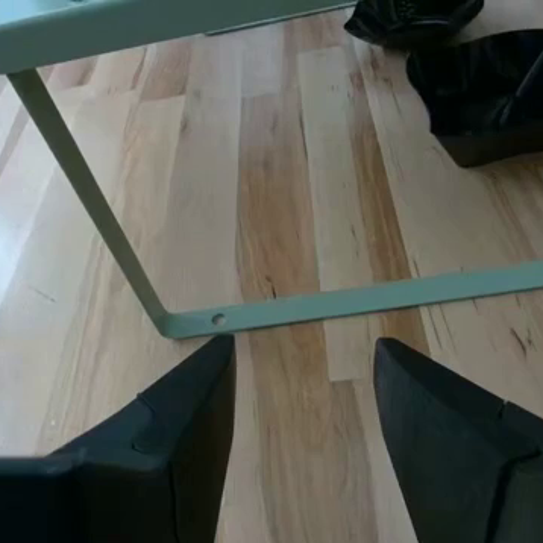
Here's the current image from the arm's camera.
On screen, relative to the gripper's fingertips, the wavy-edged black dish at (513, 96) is higher.
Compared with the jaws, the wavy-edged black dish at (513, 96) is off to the right.
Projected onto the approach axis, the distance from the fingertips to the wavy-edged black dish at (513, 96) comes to 22 cm.
